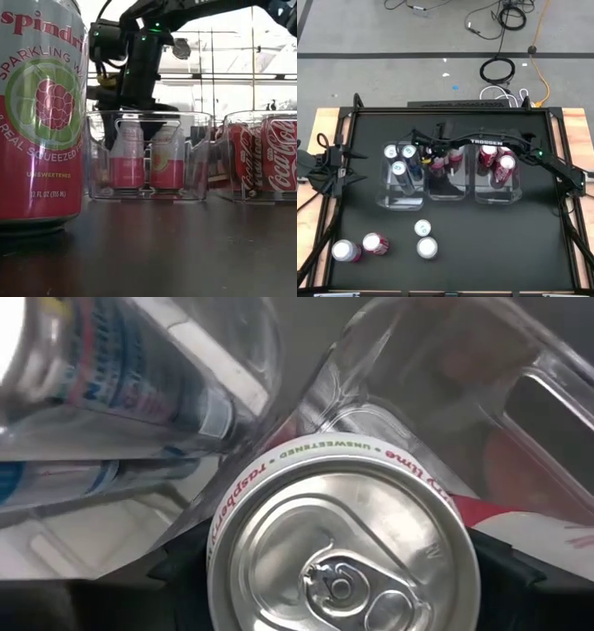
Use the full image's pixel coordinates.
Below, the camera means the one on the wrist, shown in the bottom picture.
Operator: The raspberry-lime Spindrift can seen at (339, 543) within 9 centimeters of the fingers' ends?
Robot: Yes.
